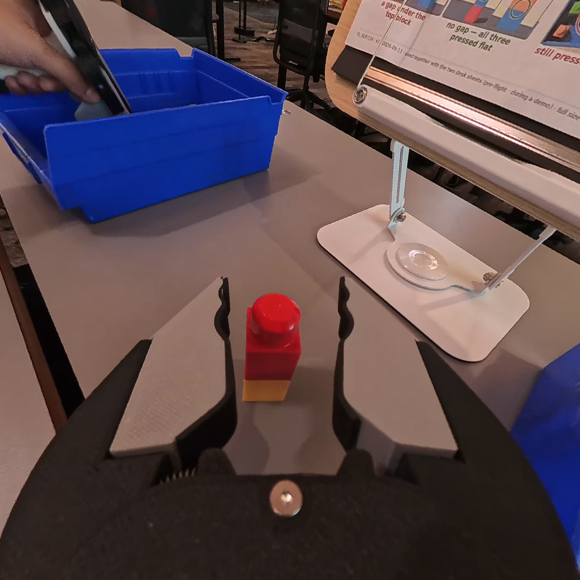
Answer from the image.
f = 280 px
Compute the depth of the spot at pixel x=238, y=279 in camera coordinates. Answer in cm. ~28.7 cm.
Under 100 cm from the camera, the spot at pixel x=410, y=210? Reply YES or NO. YES.
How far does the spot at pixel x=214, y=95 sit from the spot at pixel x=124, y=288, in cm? ~37.9 cm.
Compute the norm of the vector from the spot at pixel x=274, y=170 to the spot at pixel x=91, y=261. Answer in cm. ~29.6 cm.
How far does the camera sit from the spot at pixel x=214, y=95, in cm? ~47.0 cm.
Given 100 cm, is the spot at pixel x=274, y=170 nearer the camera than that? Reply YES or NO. YES.
